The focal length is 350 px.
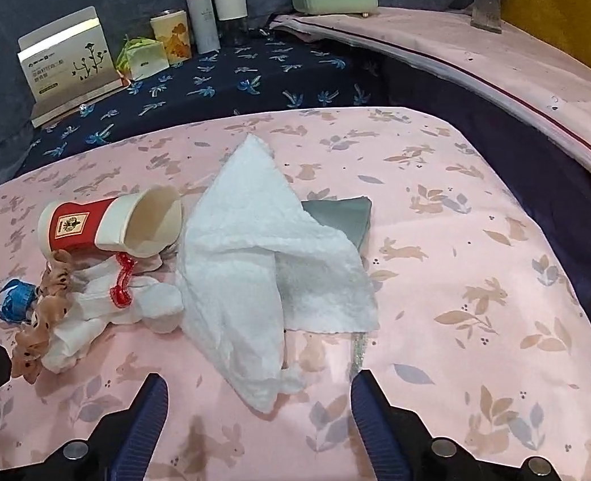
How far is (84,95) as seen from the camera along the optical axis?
582mm

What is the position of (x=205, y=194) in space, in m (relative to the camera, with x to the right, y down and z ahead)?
(-0.043, -0.023, 0.167)

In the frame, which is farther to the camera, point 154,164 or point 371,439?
point 154,164

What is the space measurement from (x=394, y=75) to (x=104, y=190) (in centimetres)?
62.7

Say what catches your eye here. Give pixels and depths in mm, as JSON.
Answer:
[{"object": "red-and-white paper cup", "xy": [108, 229], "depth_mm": 165}, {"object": "large white napkin", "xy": [264, 267], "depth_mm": 161}, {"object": "blue ribbon", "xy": [14, 300], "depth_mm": 165}, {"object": "tan dotted scrunchie", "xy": [43, 320], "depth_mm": 131}]

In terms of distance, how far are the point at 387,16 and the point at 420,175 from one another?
0.705 m

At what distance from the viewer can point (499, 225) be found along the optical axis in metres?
0.214

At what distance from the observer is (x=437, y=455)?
68 millimetres

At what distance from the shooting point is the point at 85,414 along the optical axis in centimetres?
14.0

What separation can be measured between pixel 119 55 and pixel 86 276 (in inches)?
30.99

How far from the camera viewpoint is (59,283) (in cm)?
14.7

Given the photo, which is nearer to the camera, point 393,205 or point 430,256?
point 430,256

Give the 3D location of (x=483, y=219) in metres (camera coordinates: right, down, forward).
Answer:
(0.130, -0.018, 0.219)

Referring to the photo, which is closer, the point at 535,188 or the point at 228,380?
the point at 228,380

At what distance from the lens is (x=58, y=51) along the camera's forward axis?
0.591 metres

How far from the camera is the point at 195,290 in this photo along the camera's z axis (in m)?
0.151

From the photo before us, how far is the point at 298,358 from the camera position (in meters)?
0.161

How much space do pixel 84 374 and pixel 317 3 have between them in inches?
32.94
